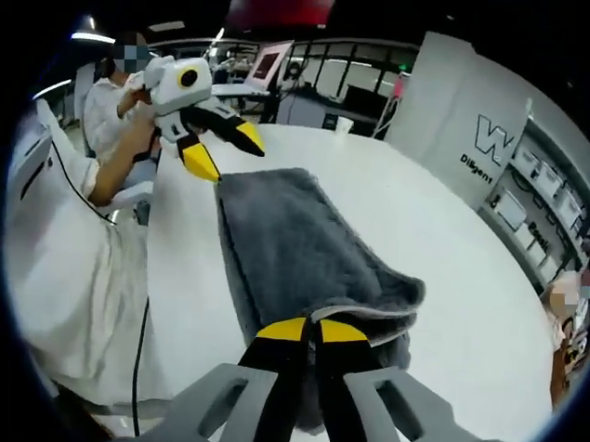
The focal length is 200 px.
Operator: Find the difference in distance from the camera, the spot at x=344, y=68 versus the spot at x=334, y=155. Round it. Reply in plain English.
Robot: The camera's distance to the spot at x=344, y=68 is greater than its distance to the spot at x=334, y=155 by 2.85 m.
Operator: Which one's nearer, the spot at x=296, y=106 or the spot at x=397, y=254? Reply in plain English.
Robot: For the spot at x=296, y=106 versus the spot at x=397, y=254, closer to the camera is the spot at x=397, y=254.
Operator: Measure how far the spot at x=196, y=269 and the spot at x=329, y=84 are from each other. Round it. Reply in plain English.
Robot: distance from the spot at x=196, y=269 to the spot at x=329, y=84 is roughly 5.15 m
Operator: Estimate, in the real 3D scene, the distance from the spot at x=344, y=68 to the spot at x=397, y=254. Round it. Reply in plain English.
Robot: The estimated distance from the spot at x=397, y=254 to the spot at x=344, y=68 is 4.89 m.
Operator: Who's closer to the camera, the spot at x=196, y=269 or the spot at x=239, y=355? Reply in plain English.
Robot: Comparing the spot at x=196, y=269 with the spot at x=239, y=355, the nearer to the camera is the spot at x=239, y=355.
